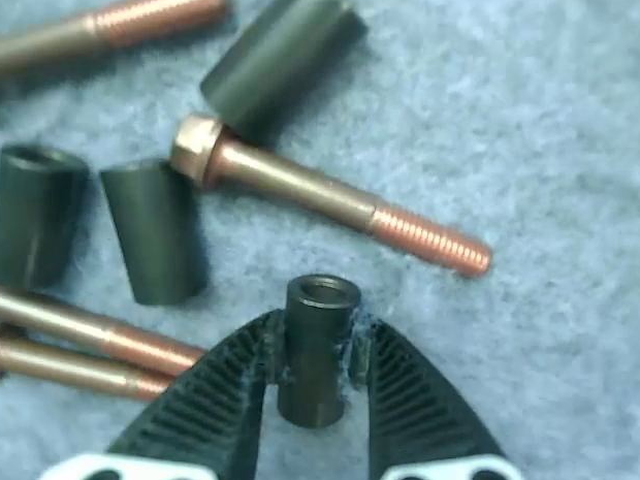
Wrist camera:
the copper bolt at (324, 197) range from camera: 10.3 cm
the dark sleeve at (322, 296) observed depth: 10.9 cm
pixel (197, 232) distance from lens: 11.9 cm
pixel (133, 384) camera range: 12.8 cm
